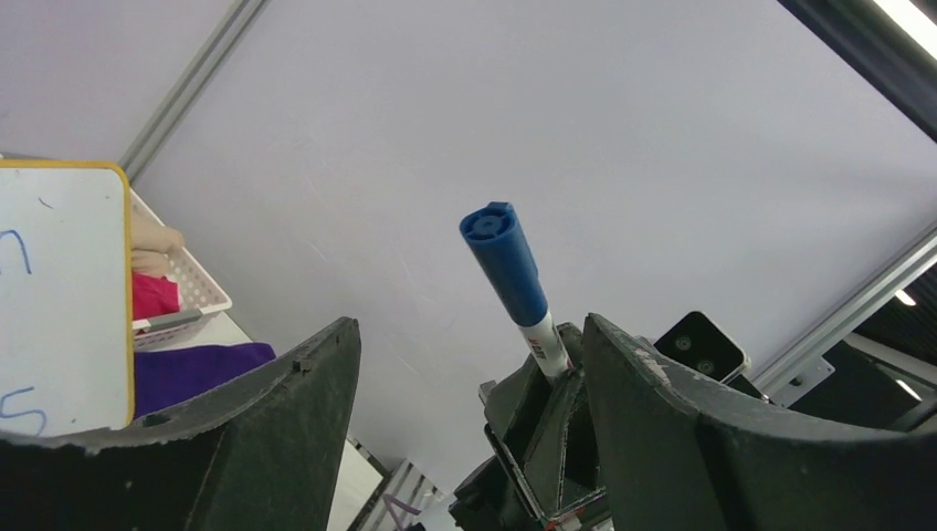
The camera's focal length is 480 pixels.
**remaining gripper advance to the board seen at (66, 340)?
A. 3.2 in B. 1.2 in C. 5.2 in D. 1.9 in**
C. 5.2 in

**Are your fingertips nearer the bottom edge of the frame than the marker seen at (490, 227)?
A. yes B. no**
A. yes

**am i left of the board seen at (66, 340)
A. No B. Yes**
A. No

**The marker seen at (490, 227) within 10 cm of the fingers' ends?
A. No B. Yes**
B. Yes

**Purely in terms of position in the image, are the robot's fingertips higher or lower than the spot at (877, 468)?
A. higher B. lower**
A. higher

